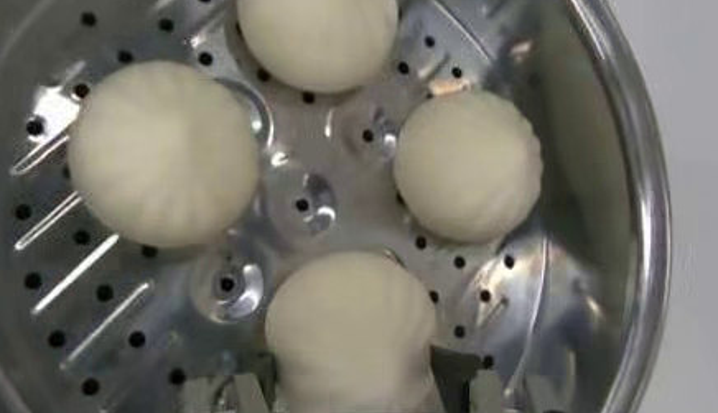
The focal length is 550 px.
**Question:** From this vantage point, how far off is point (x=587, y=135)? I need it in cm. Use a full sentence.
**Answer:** Seen from the camera, point (x=587, y=135) lies at a depth of 25.9cm.

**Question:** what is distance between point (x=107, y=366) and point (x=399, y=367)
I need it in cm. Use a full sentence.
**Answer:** Taking depth into account, point (x=107, y=366) and point (x=399, y=367) are 11.8cm apart.

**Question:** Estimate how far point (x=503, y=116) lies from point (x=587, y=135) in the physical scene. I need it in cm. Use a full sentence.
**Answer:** The direct distance between point (x=587, y=135) and point (x=503, y=116) works out to 4.1cm.

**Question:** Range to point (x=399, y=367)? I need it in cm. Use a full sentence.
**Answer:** The camera depth at point (x=399, y=367) is 22.9cm.

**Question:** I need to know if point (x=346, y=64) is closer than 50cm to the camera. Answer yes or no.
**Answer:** Yes.

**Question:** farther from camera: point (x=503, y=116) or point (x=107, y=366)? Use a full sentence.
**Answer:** Comparing point (x=503, y=116) with point (x=107, y=366), the object at greater depth is point (x=503, y=116).

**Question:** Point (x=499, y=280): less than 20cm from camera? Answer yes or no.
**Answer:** No.

